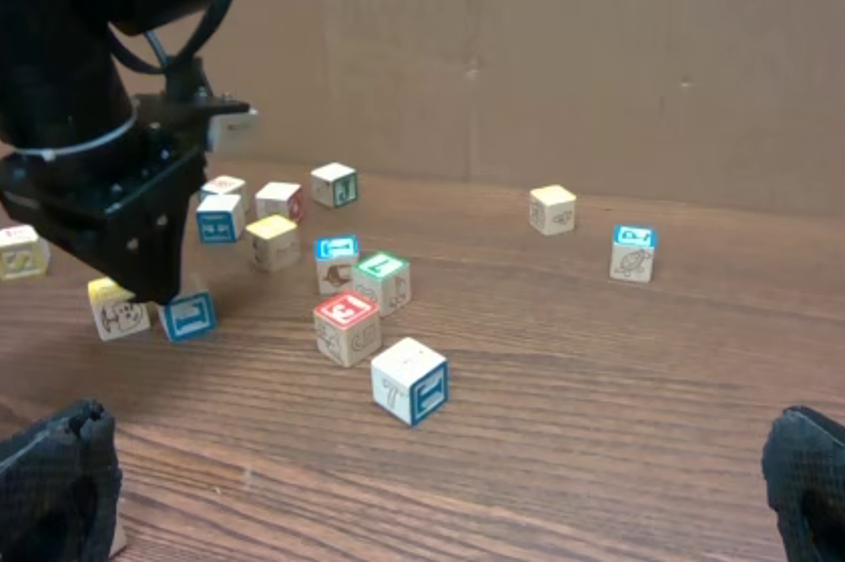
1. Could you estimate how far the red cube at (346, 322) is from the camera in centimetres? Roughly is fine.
39 cm
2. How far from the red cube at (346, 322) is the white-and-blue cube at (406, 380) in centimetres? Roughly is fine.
7 cm
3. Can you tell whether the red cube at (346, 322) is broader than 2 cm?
Yes
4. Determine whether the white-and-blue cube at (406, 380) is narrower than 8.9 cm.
Yes
